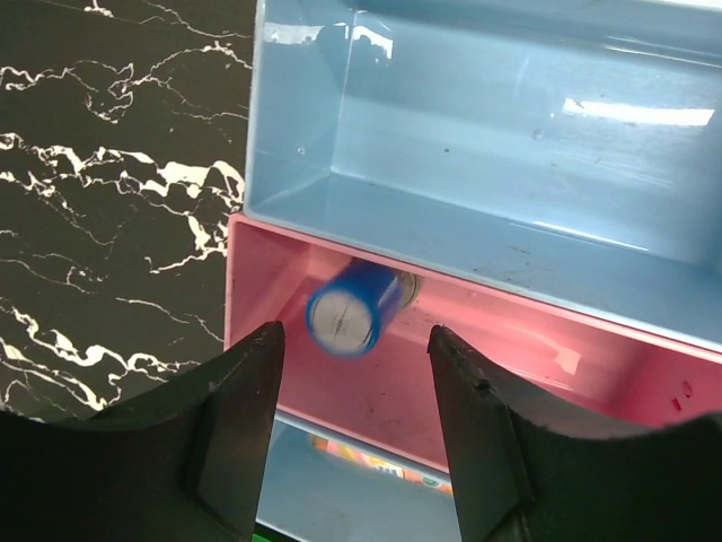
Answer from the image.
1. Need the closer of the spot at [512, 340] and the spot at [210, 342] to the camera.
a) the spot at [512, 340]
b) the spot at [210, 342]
a
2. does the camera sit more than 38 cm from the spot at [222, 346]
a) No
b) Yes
a
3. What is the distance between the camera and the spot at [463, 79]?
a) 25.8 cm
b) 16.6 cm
b
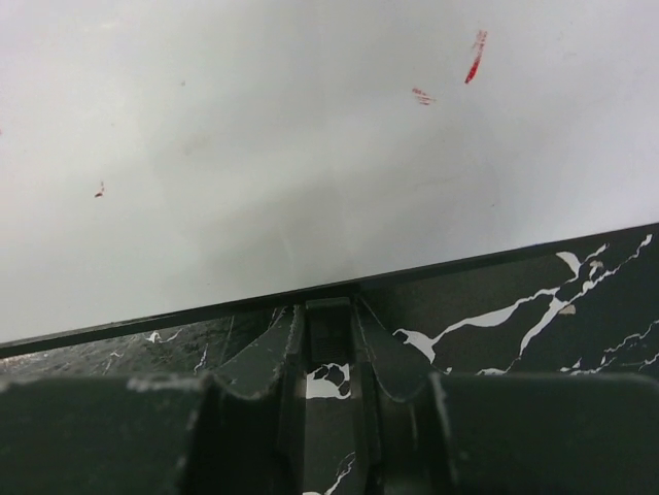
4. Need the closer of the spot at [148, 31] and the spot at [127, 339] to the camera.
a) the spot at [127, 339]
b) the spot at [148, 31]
b
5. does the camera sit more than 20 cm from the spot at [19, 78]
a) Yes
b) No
b
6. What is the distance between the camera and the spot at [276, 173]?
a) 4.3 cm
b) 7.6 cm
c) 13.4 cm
c
